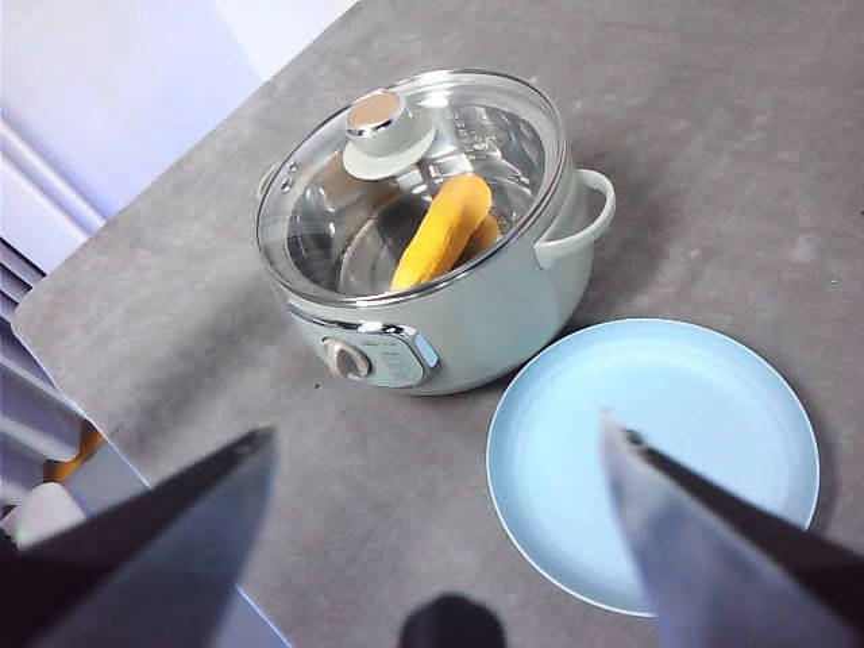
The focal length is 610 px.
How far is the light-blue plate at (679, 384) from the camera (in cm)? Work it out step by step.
Real size: about 19.8 cm
Opposite edges: (507, 532), (781, 378)
Apparent size = sqrt((781 - 507)^2 + (532 - 378)^2) = 314 px
Depth = focal length * real size / apparent size = 610 * 19.8 / 314 = 38.5 cm
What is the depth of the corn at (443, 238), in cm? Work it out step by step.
Real size: about 3.9 cm
Opposite edges: (421, 224), (462, 251)
Apparent size = sqrt((462 - 421)^2 + (251 - 224)^2) = 49 px
Depth = focal length * real size / apparent size = 610 * 3.9 / 49 = 48.6 cm
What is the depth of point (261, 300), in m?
0.627
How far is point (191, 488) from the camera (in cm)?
9.7
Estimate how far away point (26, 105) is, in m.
1.232
